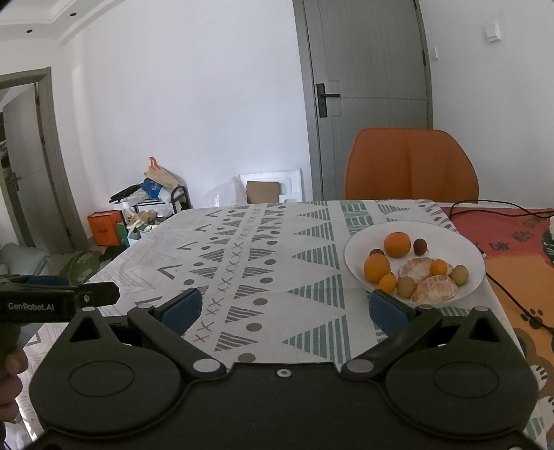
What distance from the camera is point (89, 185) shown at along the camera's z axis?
7.326ft

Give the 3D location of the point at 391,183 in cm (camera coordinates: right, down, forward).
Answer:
(37.2, -13.7, 79.1)

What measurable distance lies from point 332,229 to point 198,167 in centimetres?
168.5

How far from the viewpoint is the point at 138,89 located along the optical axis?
1.741 metres

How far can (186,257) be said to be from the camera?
0.460m

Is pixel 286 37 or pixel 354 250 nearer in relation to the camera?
pixel 354 250

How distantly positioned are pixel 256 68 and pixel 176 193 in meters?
1.102

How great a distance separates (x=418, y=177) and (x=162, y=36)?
2.062m

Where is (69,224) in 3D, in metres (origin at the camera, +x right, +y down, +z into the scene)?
(-2.292, -0.017, 2.204)

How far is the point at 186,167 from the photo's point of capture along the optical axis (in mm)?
1962

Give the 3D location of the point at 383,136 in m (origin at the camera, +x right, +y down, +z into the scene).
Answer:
(0.353, -0.296, 0.791)

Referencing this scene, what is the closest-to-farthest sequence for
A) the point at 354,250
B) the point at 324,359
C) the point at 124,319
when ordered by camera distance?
1. the point at 124,319
2. the point at 324,359
3. the point at 354,250

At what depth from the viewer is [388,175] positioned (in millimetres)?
788

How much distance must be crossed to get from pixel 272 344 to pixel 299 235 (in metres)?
0.251

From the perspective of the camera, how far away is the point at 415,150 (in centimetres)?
78.0

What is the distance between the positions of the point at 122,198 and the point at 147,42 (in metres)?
1.330

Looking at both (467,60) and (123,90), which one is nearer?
(467,60)

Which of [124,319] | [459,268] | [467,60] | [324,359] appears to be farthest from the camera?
[467,60]

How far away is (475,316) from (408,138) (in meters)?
0.882

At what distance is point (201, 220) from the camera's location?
0.621 m

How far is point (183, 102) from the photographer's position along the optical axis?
1745 millimetres

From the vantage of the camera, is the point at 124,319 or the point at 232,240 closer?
the point at 124,319

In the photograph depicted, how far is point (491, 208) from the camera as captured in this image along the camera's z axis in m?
0.499
